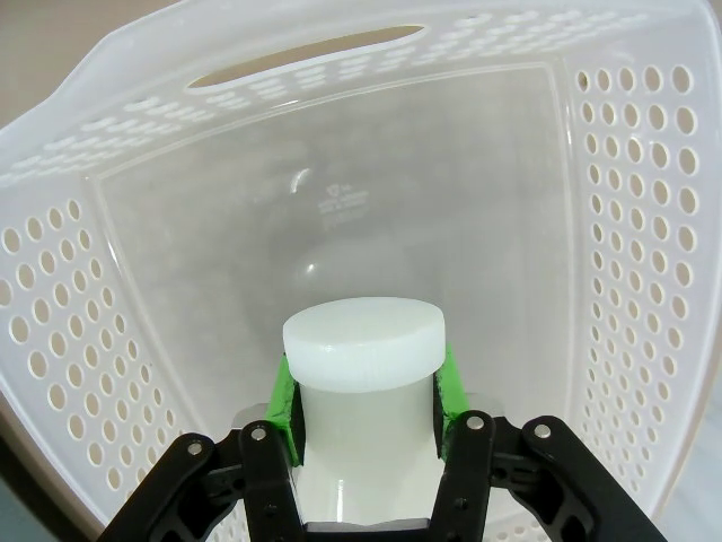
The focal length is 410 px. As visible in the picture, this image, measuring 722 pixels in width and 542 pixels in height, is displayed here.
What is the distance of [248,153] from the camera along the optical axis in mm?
135

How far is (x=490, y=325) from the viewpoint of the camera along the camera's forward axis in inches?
6.72

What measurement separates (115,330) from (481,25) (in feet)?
0.500

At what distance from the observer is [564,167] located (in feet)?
0.485

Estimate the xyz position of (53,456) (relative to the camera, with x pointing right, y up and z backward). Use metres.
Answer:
(-0.091, -0.052, -0.088)

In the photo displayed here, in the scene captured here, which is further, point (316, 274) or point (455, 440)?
point (316, 274)

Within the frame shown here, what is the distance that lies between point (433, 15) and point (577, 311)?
15.1cm

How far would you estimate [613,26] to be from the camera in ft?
0.269

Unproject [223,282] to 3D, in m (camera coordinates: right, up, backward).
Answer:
(-0.053, -0.001, -0.152)

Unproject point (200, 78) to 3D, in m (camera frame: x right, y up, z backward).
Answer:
(-0.033, 0.042, -0.073)

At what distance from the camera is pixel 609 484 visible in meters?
0.071

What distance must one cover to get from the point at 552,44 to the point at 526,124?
0.035 metres

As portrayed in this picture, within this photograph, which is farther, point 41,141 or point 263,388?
point 263,388

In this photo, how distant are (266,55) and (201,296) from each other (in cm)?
10.2

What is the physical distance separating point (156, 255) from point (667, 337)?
0.191 m

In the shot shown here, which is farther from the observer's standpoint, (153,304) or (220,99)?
(153,304)

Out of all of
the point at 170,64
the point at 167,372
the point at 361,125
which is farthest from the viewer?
the point at 167,372

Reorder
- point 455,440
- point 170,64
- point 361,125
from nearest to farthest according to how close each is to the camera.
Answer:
point 170,64 → point 455,440 → point 361,125

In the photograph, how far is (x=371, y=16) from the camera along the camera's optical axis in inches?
2.56

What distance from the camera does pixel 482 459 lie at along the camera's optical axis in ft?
0.279

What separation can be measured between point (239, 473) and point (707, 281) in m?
0.145

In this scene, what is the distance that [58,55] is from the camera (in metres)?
0.110

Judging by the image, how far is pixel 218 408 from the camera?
0.173 metres
